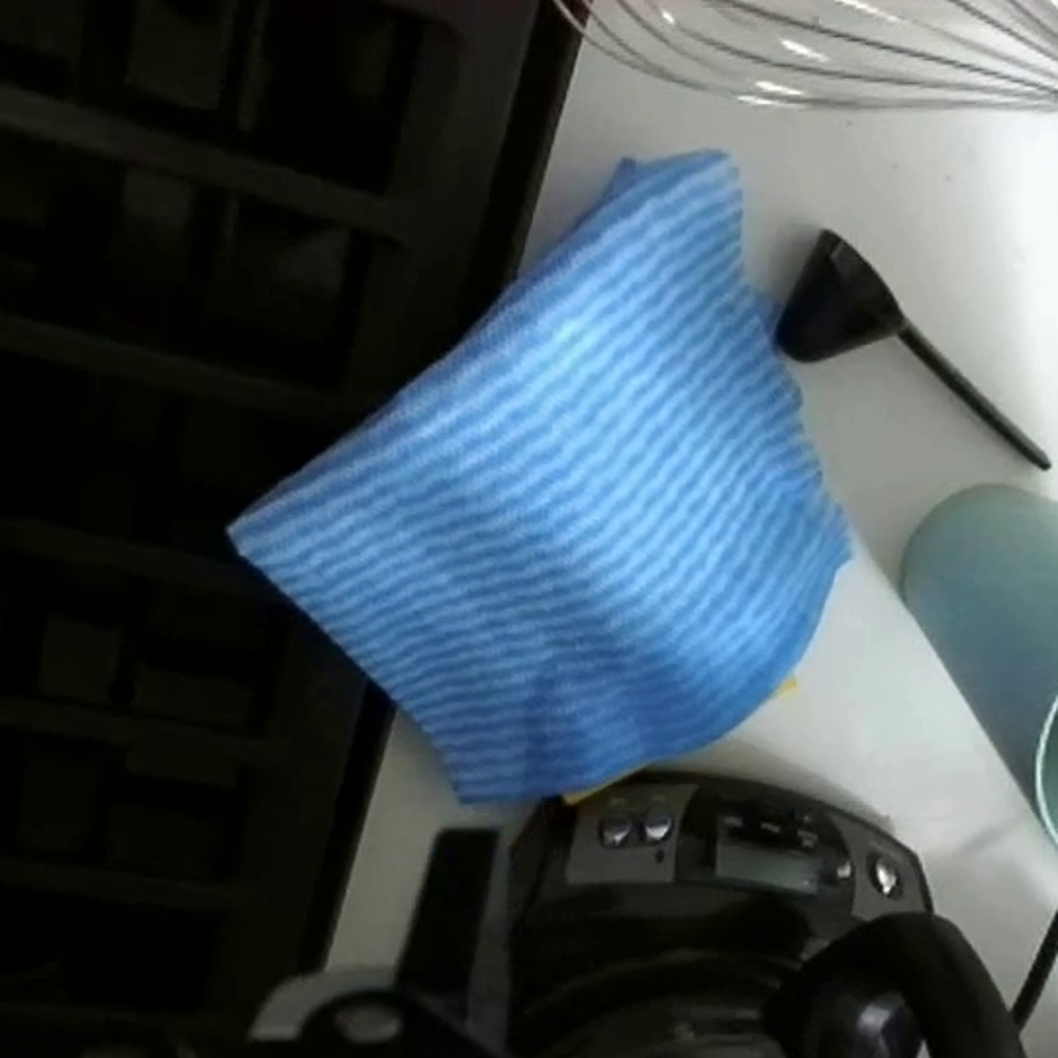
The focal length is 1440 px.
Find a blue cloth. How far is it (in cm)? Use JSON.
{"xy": [559, 545], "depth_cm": 37.3}
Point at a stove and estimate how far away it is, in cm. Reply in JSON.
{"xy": [167, 202], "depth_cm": 37.3}
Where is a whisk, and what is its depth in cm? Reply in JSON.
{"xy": [923, 71], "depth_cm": 39.9}
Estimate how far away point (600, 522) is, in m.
0.375
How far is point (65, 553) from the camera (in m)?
0.381
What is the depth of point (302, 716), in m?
0.414
